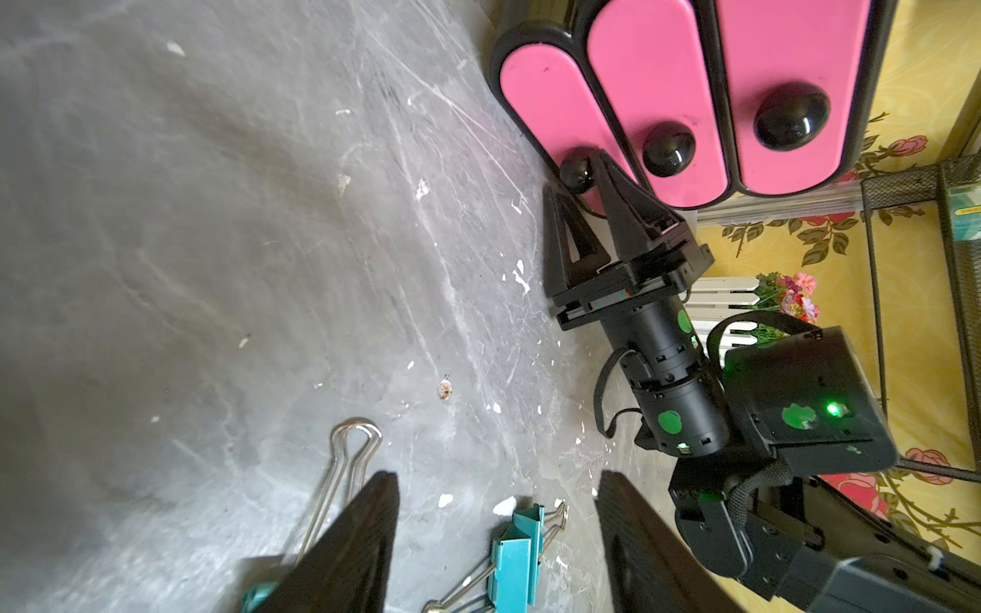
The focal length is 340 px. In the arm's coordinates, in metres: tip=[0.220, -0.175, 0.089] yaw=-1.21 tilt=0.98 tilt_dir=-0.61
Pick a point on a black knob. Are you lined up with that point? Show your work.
Black knob: pixel (792, 118)
Spot straight below the gripper: (341, 424)
Error right in the picture ≈ 0.151 m
Error up in the picture ≈ 0.135 m
Picture right, in the arm's axes = (cos(yaw), sin(yaw)) = (cos(-1.21), sin(-1.21)) = (0.353, -0.936)
Picture up, in the arm's axes = (-sin(yaw), cos(yaw)) = (0.936, 0.353)
Move = error right × picture right + error up × picture up = 0.151 × (0.353, -0.936) + 0.135 × (0.936, 0.353) = (0.180, -0.094) m
Goal = tip + move = (0.220, -0.175) + (0.180, -0.094) = (0.400, -0.269) m
Length of the move = √(0.180² + (-0.094)²) = 0.203 m
Lined up (within 0.02 m)? 0.203 ≥ 0.02, so no
